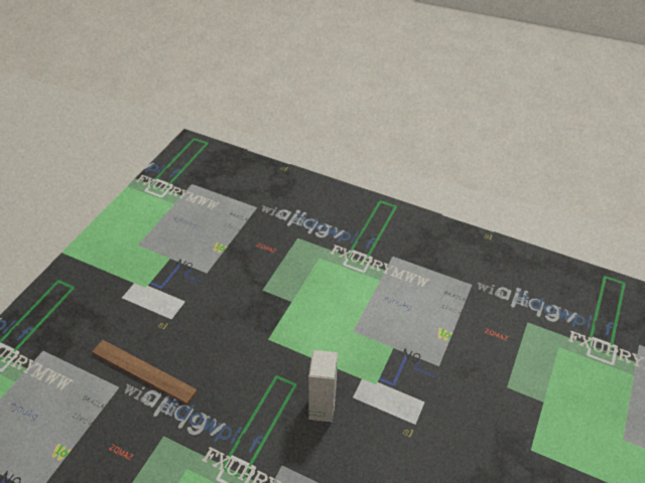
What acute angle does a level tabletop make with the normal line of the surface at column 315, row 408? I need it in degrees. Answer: 0
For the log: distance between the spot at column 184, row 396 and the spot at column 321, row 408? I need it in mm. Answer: 89
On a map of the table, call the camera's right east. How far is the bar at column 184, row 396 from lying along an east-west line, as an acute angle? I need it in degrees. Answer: 28
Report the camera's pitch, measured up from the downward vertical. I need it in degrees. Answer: 42
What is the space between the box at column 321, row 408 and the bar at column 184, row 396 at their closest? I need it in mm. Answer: 73
